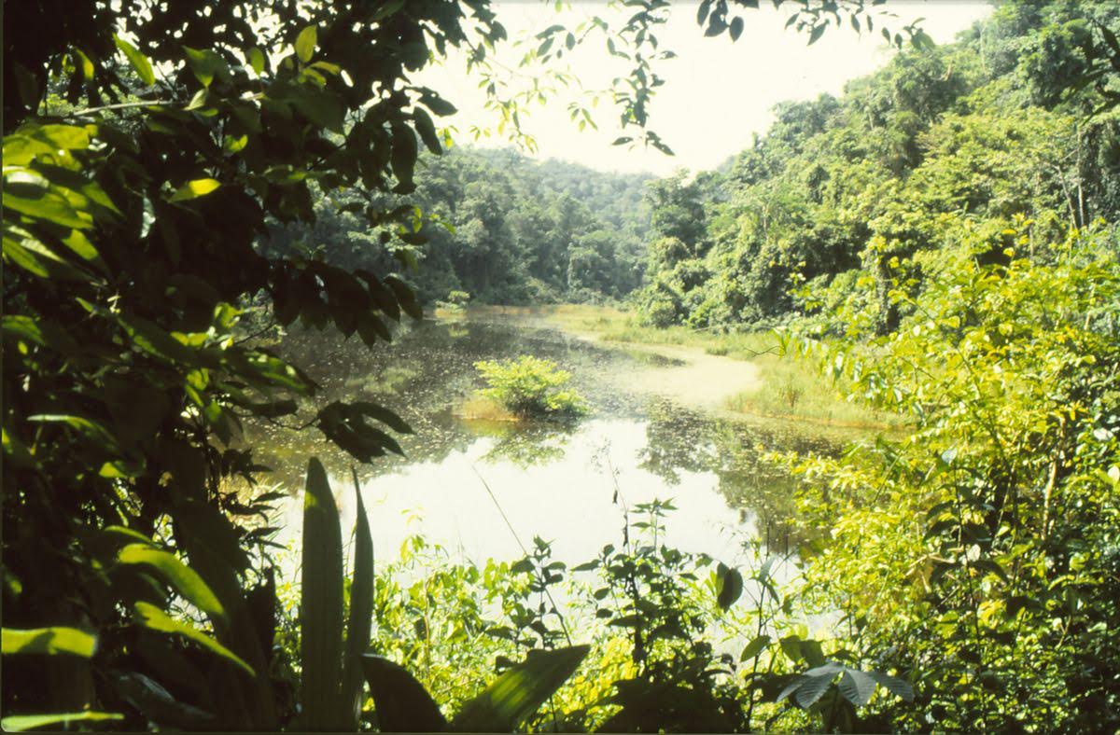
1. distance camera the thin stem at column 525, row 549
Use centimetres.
234.5 centimetres
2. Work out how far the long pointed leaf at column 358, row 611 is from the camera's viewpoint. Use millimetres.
1392 millimetres
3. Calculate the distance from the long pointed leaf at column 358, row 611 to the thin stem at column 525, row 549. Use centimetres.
99.1 centimetres
